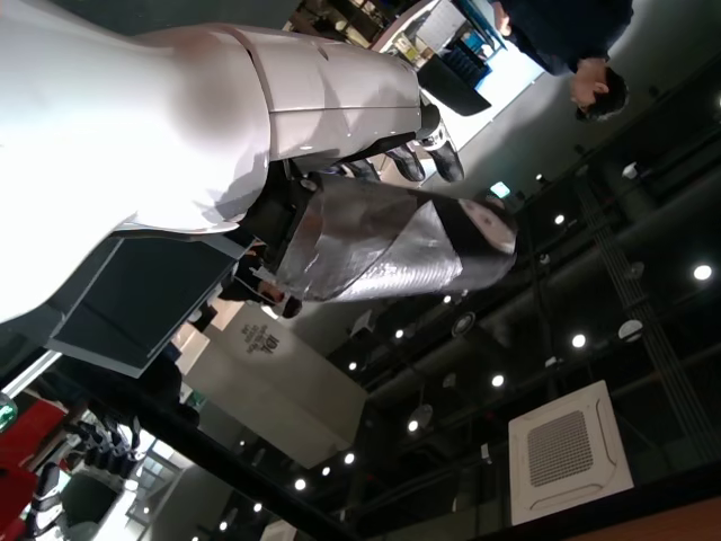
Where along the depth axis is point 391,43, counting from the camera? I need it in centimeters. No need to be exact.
Approximately 151 cm
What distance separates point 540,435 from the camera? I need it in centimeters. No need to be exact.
Approximately 355 cm
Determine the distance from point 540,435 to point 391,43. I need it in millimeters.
Approximately 3194 mm
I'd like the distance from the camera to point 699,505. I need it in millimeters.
Approximately 653 mm
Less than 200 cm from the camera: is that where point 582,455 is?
No
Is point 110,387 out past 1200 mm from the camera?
No
